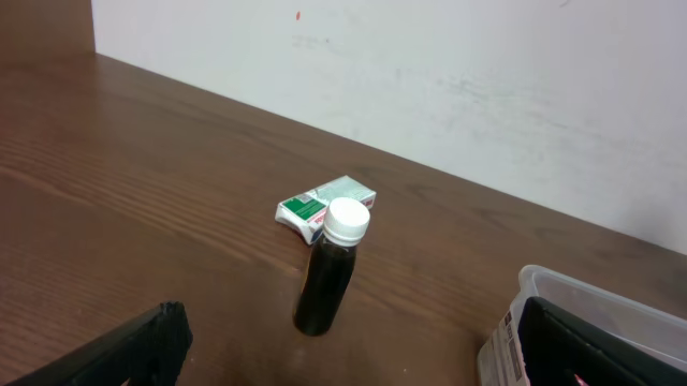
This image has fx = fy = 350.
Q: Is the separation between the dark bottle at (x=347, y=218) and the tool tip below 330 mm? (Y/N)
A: Y
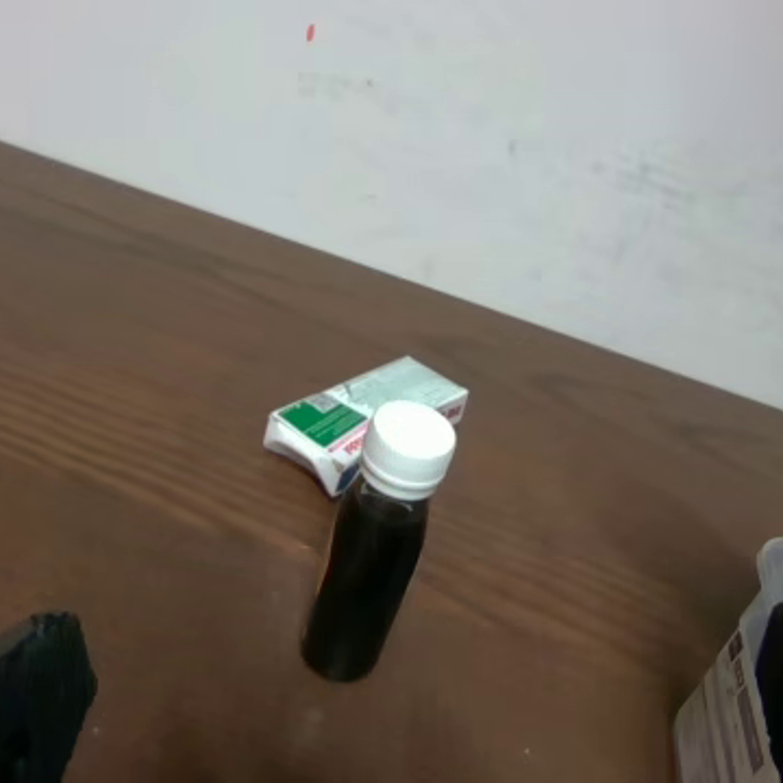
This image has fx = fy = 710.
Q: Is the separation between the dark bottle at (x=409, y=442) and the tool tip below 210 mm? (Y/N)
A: Y
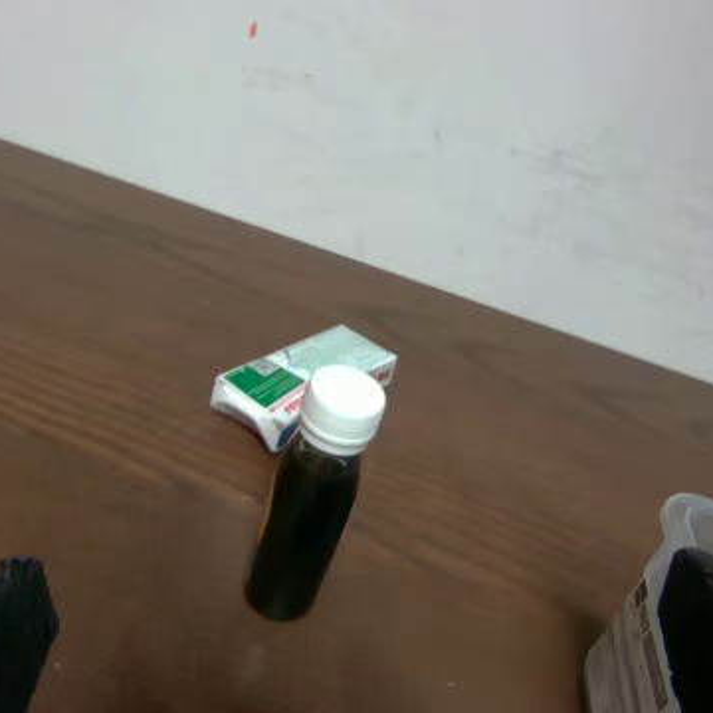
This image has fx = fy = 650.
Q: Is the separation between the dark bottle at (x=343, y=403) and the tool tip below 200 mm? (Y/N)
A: Y
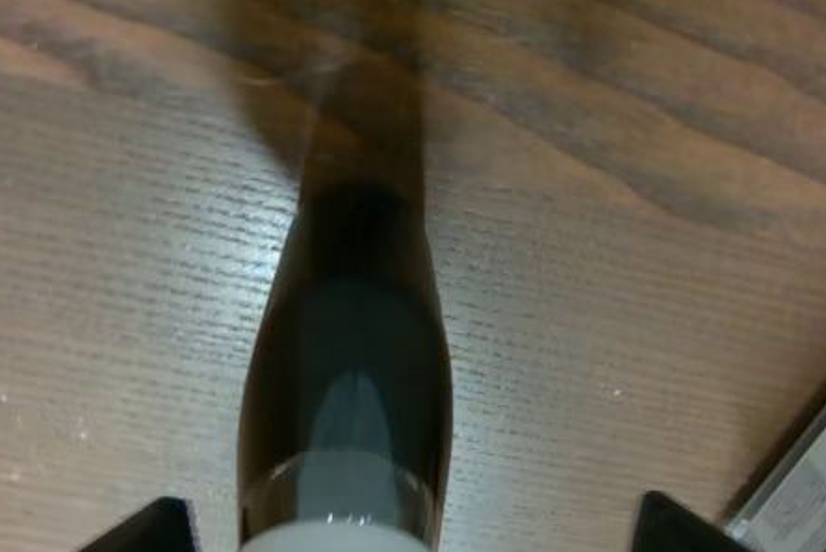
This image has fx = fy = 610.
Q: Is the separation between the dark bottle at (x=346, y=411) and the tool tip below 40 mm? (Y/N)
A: Y
